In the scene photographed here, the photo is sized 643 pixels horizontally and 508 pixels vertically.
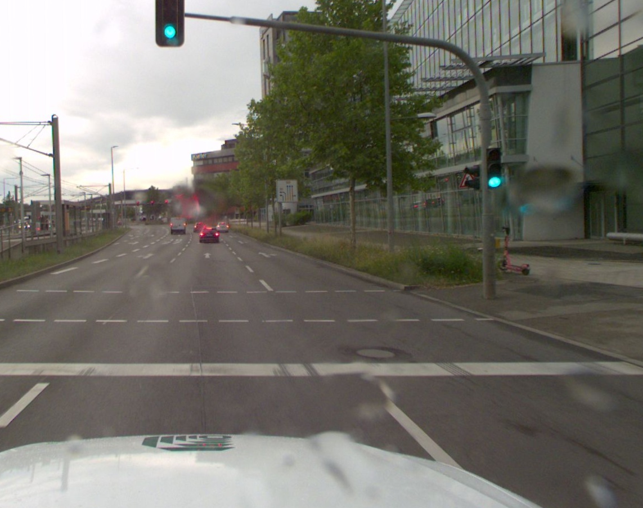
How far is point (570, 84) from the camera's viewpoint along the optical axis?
31.2m

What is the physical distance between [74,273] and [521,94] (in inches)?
972

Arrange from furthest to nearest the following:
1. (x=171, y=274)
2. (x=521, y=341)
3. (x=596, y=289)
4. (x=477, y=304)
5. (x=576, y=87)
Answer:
(x=576, y=87), (x=171, y=274), (x=596, y=289), (x=477, y=304), (x=521, y=341)

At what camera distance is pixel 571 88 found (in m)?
31.2

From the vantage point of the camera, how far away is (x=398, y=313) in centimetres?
1041

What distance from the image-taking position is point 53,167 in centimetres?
2593

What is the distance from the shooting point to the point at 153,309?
398 inches

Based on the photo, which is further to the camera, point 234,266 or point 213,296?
point 234,266

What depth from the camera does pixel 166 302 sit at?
11.1 metres

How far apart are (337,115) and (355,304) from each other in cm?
1148

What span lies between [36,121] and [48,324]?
70.7 feet

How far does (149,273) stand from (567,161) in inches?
905

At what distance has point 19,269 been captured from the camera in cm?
1637

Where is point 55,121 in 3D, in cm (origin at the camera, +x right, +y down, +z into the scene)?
(-1396, -688, 2608)

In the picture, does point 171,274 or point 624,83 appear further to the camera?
point 624,83

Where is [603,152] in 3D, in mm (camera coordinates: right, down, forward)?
(13369, -5113, 31657)

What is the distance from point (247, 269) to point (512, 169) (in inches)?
737

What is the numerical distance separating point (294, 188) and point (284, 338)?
119 ft

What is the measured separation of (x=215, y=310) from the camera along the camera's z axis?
1019 centimetres

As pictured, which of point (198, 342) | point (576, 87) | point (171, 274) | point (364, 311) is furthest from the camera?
point (576, 87)

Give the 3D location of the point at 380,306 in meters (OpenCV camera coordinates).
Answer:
(0.99, 1.00, 11.34)

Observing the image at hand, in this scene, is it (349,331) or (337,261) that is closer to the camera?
(349,331)

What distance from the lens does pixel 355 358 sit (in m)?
6.89
